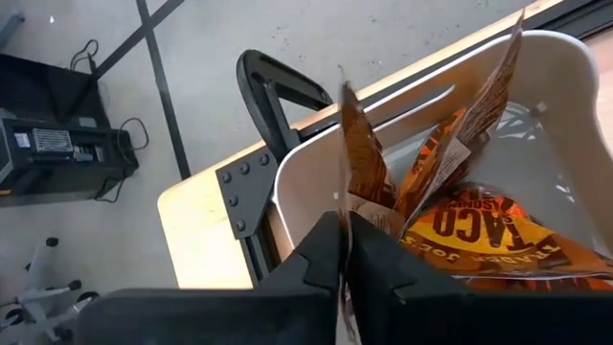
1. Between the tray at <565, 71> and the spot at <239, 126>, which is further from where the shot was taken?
Looks like the spot at <239, 126>.
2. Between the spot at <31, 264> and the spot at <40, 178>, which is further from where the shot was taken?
Looks like the spot at <31, 264>.
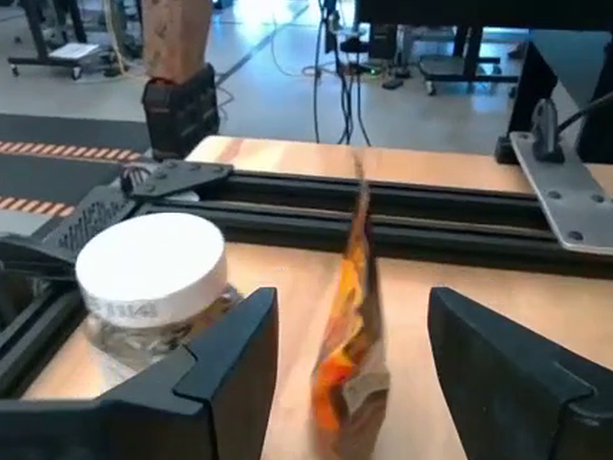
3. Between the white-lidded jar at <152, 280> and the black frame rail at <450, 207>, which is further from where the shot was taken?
Looks like the black frame rail.
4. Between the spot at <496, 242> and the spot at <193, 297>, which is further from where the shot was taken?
Looks like the spot at <496, 242>.
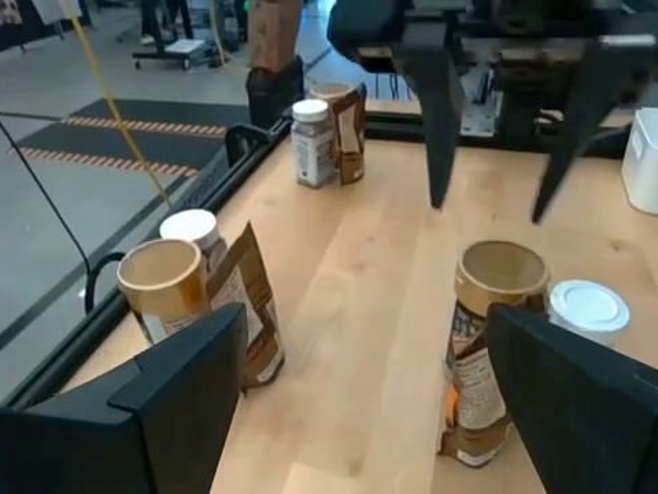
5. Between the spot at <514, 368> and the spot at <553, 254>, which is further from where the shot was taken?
Looks like the spot at <553, 254>.
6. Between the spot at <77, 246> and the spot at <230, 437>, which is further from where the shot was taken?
Looks like the spot at <77, 246>.
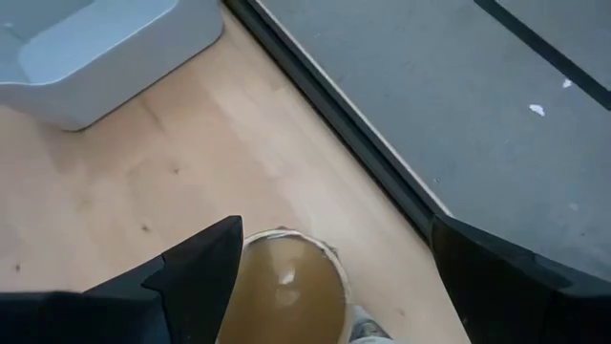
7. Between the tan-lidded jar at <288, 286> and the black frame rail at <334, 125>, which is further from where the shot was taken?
Looks like the black frame rail.
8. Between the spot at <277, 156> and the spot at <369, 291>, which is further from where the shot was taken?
Looks like the spot at <277, 156>.
